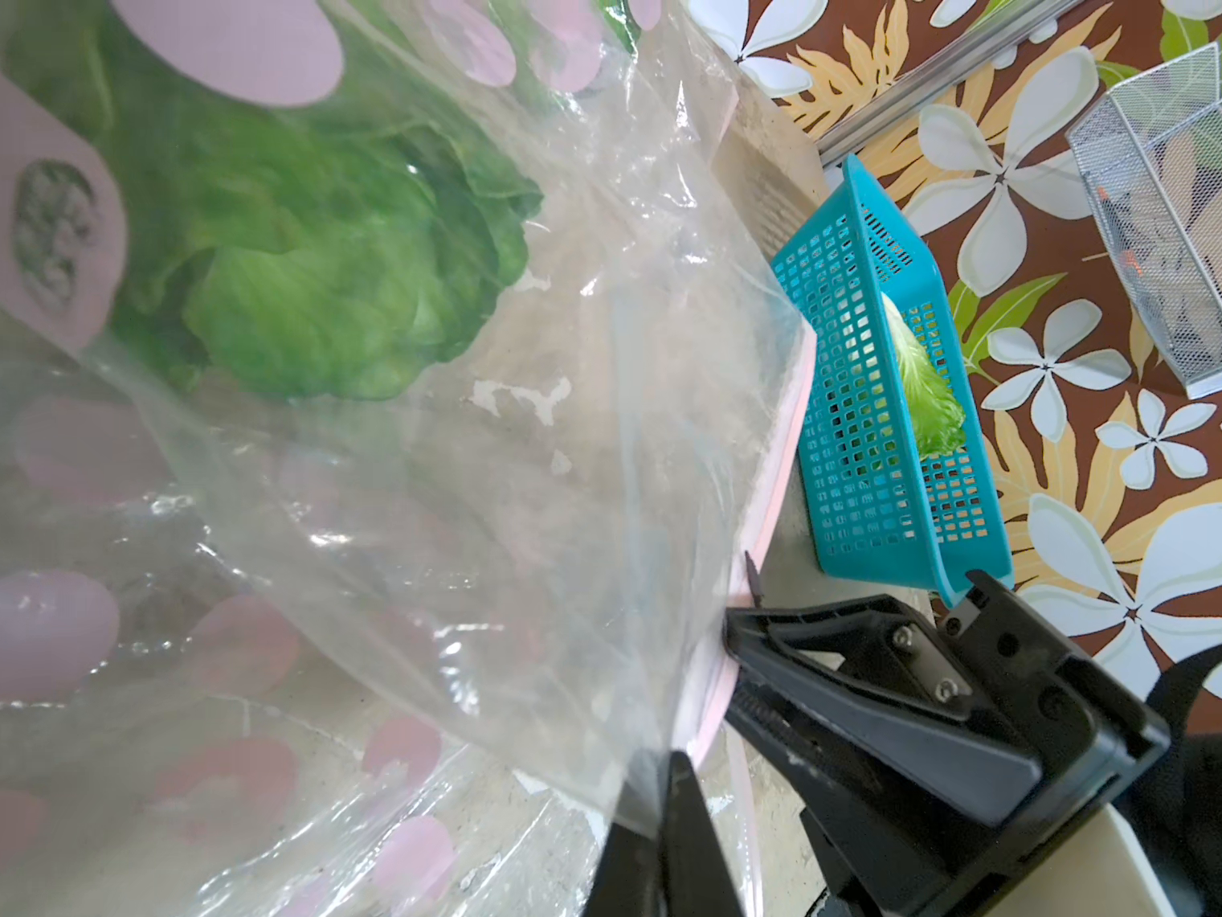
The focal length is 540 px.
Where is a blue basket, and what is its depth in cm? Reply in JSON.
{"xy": [906, 527], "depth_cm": 39.1}
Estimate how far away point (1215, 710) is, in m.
0.550
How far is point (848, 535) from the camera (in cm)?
43.4
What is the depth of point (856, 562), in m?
0.430
